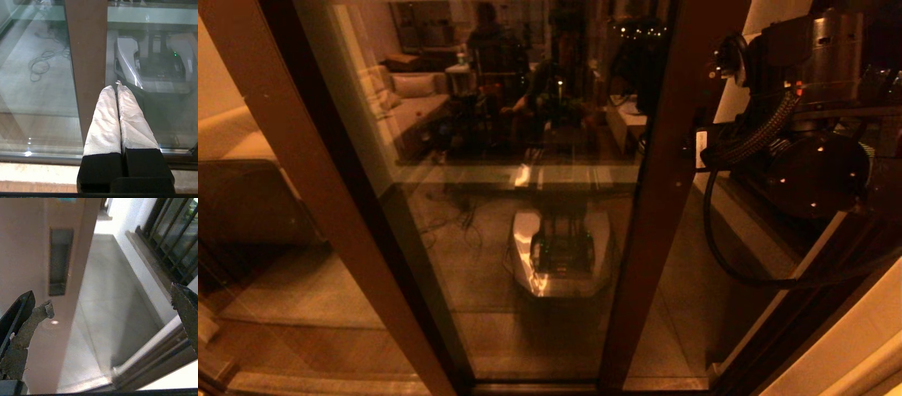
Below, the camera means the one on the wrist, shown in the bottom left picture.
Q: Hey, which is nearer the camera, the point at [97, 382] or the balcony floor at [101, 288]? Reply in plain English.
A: The point at [97, 382], it seems.
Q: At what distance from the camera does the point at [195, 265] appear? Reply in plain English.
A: It's about 4.1 ft away.
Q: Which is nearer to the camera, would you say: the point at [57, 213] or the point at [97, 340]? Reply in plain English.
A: That's the point at [57, 213].
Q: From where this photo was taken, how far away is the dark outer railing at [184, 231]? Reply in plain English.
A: 4.3 ft.
